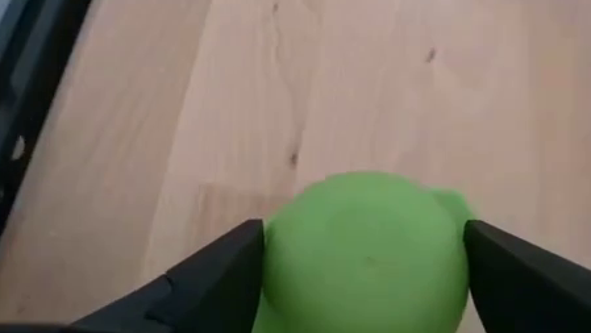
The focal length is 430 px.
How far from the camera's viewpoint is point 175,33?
0.584 feet

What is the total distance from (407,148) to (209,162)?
2.94 inches

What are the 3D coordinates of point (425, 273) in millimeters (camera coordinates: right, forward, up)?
(29, 92, -24)

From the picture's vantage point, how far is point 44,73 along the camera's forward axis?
0.169 metres

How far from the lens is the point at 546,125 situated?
6.62 inches

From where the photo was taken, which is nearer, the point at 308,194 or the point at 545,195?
the point at 308,194

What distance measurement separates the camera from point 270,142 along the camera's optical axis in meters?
0.163

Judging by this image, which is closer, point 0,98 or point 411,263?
point 411,263

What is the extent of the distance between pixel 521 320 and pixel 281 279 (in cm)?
5.0

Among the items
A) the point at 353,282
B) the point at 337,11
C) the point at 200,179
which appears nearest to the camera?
the point at 353,282

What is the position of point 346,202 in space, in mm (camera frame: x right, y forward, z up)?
(12, 100, -8)

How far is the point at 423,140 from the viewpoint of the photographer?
0.165m

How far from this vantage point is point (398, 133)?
0.165 meters

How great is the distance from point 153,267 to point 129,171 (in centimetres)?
3.6

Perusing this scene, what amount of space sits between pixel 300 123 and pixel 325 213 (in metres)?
0.072

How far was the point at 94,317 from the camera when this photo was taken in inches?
2.50

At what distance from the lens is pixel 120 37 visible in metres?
0.177

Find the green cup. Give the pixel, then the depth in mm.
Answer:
(363, 274), 92 mm
